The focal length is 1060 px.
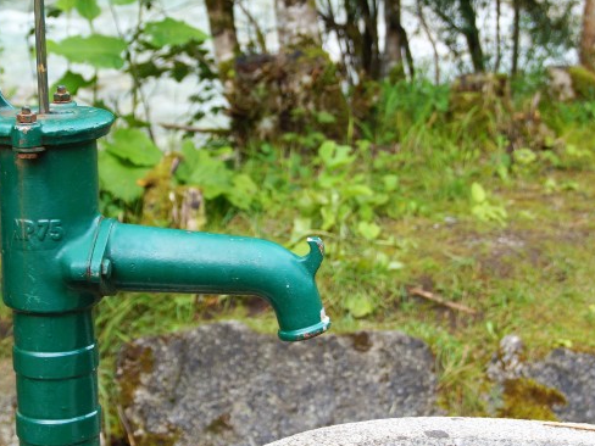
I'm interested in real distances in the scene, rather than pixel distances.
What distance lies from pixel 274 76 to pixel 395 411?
1550 millimetres

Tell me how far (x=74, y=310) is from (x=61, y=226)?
122mm

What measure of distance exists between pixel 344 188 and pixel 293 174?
15.6 inches

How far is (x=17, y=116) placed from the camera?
1.38 m

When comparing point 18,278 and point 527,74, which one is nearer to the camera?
point 18,278

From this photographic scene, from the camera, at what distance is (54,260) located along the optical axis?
1.40m

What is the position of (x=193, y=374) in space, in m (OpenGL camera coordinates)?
(-0.29, -0.42, -2.91)

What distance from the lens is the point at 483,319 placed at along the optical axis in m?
3.01

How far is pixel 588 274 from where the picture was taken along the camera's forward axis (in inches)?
125

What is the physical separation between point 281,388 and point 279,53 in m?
1.54

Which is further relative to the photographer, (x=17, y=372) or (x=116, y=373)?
(x=116, y=373)

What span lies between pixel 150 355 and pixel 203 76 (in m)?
1.60

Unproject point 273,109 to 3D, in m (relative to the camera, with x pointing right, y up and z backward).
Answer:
(-0.09, 0.42, -3.95)

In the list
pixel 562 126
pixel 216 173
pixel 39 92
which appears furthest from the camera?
pixel 562 126

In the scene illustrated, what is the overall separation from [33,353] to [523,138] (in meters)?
2.91

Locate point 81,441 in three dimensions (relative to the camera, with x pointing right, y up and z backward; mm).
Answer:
(-301, -305, -1473)

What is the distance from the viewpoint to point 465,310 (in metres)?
3.03

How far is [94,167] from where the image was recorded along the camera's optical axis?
1449 mm

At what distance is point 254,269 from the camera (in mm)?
1397

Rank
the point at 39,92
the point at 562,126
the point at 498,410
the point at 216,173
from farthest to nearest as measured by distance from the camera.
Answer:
1. the point at 562,126
2. the point at 216,173
3. the point at 498,410
4. the point at 39,92

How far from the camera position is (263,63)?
3.90 meters

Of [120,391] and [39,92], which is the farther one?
[120,391]

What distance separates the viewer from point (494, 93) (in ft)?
13.2
